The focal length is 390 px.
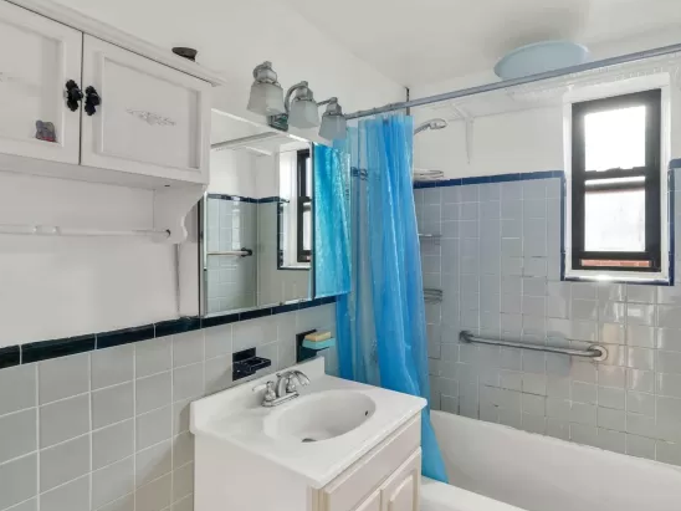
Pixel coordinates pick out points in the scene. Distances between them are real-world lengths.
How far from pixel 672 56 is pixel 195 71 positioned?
1696 millimetres

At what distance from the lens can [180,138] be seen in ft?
3.38

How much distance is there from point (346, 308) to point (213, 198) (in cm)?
85

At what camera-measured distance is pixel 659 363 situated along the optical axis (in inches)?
71.9

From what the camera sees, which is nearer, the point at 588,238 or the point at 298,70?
the point at 298,70

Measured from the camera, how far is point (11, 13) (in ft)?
2.41

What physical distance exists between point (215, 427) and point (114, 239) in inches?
26.1

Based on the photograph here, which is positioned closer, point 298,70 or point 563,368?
point 298,70

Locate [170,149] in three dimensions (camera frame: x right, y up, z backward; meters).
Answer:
(-0.44, 0.27, -1.01)

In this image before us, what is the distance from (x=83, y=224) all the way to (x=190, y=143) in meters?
0.35

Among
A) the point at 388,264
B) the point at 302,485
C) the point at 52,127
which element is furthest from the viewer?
the point at 388,264

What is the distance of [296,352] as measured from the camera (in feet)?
5.52

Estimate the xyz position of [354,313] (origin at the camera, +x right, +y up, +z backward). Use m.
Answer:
(0.07, -0.27, -1.84)

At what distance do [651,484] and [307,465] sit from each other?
169 cm

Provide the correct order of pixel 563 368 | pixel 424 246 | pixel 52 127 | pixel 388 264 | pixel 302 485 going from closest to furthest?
pixel 52 127 < pixel 302 485 < pixel 388 264 < pixel 563 368 < pixel 424 246

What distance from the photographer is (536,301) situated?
2077 mm

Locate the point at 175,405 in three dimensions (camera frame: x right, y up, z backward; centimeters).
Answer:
(-51, -47, -124)

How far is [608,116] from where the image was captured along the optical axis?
205 cm

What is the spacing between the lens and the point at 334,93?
1903mm

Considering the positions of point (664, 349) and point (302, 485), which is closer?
point (302, 485)

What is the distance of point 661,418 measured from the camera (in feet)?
6.02

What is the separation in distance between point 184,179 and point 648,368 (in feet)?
7.14

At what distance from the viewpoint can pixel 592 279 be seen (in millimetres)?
1936
